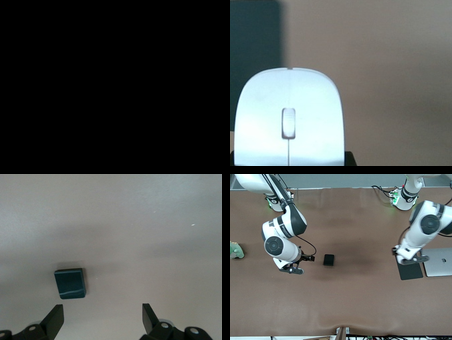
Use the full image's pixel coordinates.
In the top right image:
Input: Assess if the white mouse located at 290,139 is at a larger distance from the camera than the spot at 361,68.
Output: no
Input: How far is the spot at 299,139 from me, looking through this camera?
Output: about 13.4 cm
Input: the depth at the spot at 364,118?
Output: about 40.5 cm
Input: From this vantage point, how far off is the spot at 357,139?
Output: about 41.4 cm
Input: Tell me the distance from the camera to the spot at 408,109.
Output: about 40.3 cm
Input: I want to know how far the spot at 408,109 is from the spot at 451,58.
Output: about 9.5 cm
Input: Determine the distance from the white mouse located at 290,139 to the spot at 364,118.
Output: about 28.0 cm
